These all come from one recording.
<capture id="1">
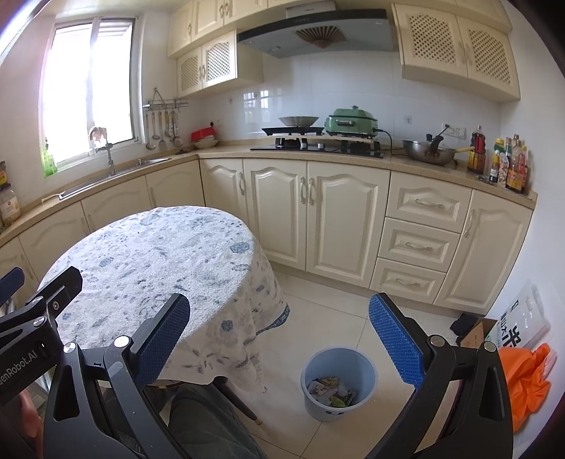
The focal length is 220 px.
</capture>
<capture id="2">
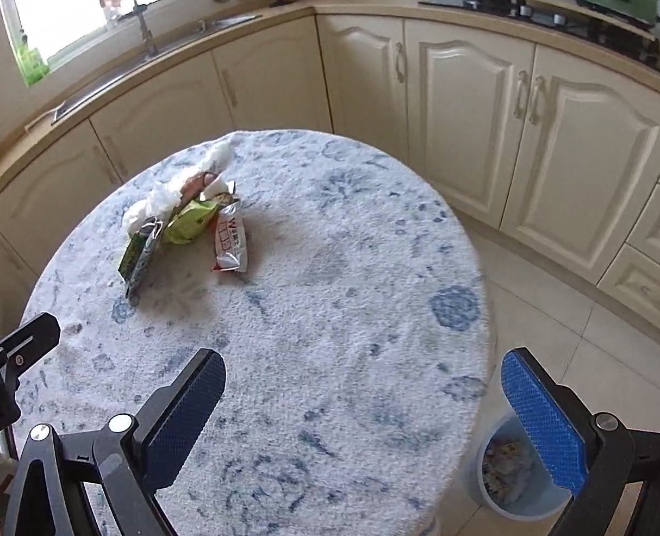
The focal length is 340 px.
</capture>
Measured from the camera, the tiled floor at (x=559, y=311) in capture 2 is 35.4in away.
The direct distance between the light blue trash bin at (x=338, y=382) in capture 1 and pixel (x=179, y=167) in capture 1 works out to 56.7in.
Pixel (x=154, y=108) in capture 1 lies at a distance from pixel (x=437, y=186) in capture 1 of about 80.4in.
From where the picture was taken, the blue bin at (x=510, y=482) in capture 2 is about 24.2in away.
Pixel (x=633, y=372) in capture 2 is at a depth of 27.5in.
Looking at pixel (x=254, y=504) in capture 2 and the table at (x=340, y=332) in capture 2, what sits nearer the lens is pixel (x=254, y=504) in capture 2.
